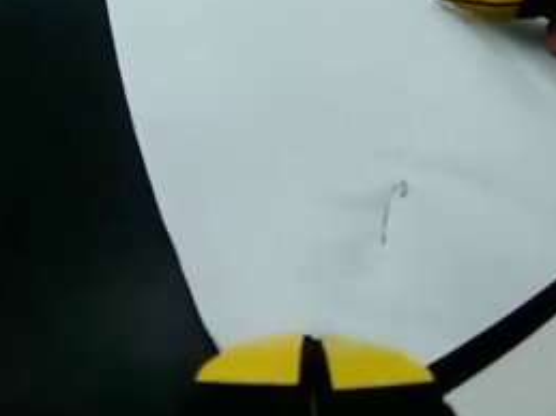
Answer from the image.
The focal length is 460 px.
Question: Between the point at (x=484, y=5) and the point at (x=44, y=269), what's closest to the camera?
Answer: The point at (x=44, y=269) is nearer.

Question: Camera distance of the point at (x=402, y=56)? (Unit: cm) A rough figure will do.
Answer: That's 21cm.

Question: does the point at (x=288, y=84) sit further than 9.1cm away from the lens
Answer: yes

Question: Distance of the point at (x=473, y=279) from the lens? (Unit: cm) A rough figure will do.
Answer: Close to 14cm.

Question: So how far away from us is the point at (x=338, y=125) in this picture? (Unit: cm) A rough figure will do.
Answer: Looks like 18cm.

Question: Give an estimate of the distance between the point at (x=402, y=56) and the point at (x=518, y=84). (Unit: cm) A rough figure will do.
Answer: Looks like 6cm.

